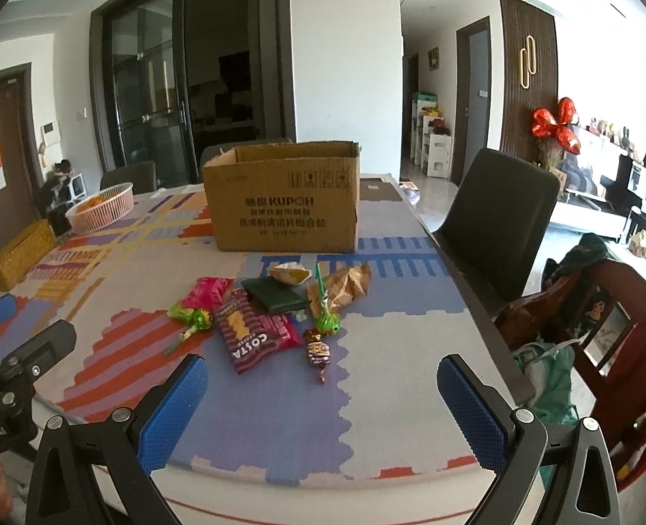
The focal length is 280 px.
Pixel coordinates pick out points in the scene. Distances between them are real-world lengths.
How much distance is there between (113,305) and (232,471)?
32.0 cm

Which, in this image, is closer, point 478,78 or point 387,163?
point 387,163

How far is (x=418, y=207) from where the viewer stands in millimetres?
2539

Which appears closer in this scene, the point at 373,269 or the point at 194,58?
the point at 373,269

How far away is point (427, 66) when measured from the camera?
341.9cm

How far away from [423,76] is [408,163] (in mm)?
1629

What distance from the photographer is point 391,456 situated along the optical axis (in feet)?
0.559

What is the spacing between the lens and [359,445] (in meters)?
0.182

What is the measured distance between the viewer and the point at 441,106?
10.706 ft

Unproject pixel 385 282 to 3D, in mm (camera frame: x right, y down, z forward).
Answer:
(83, 26, 363)

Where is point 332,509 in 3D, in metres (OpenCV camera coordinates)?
(0.007, 0.174, 0.138)

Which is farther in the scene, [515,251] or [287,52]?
[287,52]

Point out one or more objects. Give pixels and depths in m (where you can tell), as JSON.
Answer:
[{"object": "woven yellow box", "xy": [22, 255]}, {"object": "dark green packet", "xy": [274, 296], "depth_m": 0.308}, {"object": "open cardboard box", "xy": [286, 201], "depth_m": 0.386}, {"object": "small wrapped candy", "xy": [317, 352], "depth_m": 0.250}, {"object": "pink packet", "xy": [209, 294], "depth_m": 0.318}, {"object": "maroon Costa biscuit pack", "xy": [247, 332], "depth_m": 0.261}]

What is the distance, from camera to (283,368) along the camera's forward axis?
0.254m

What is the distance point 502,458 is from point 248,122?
3853mm

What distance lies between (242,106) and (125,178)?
289.2cm

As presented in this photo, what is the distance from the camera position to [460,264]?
2.659 feet

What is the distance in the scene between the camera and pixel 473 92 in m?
2.659
